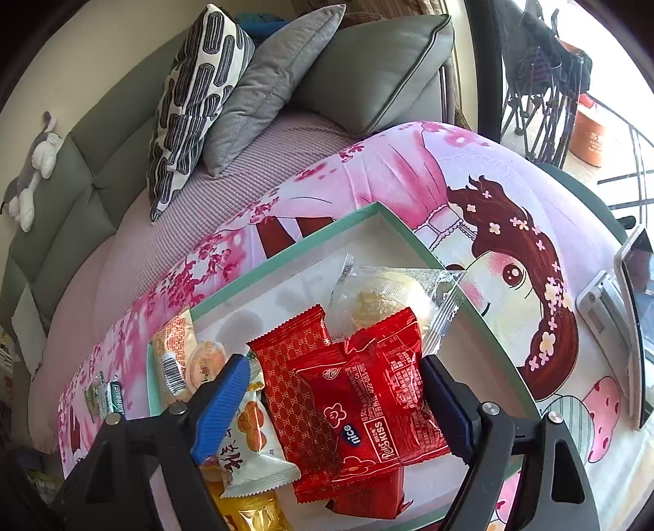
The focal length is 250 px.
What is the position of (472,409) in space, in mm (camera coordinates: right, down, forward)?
(48, 41, 68)

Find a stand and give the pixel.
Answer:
(603,308)

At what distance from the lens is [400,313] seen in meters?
0.120

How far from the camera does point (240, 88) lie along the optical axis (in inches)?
12.70

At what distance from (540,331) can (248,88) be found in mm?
526

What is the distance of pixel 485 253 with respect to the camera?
18.3 centimetres

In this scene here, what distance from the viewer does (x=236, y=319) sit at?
23.6 cm

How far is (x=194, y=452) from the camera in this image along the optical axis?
5.3 cm

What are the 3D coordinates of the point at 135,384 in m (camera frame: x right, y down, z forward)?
(-0.265, 0.129, 0.245)

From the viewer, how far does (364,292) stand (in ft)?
0.501

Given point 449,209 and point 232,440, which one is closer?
point 232,440

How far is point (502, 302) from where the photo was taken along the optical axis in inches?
6.35

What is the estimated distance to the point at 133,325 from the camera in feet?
0.972

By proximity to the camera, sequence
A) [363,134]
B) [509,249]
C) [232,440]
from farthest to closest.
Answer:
[363,134], [509,249], [232,440]

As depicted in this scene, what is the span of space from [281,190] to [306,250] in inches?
5.34

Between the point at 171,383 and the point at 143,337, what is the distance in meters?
0.154

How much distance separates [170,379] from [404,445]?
197mm

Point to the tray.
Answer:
(294, 249)

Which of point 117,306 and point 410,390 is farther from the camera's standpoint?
point 117,306
